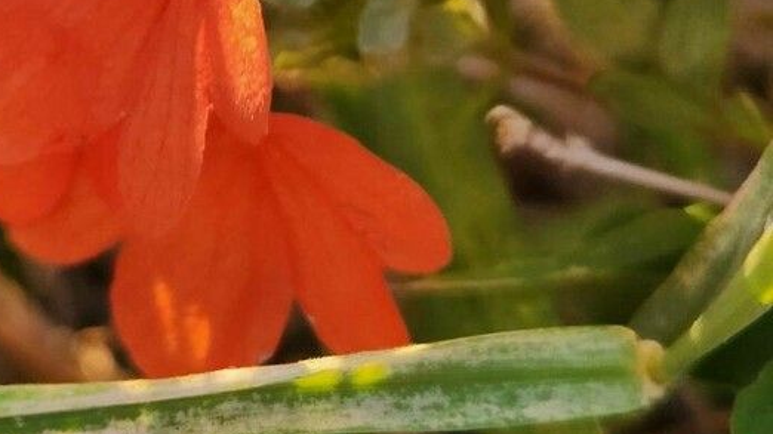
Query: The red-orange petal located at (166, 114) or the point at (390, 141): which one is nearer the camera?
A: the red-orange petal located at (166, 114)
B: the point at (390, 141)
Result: A: the red-orange petal located at (166, 114)
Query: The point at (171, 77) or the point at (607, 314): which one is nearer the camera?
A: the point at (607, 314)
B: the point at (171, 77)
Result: B: the point at (171, 77)
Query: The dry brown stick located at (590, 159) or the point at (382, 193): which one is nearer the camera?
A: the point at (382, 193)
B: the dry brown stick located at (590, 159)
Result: A: the point at (382, 193)
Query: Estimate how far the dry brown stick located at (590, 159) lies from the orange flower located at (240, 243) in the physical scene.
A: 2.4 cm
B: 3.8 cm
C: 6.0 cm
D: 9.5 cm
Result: B: 3.8 cm
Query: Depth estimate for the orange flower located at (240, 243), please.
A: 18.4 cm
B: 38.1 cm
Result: A: 18.4 cm
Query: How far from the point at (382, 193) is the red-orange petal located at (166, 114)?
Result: 2.0 cm
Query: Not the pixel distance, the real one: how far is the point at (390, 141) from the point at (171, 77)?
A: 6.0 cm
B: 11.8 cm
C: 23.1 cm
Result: A: 6.0 cm
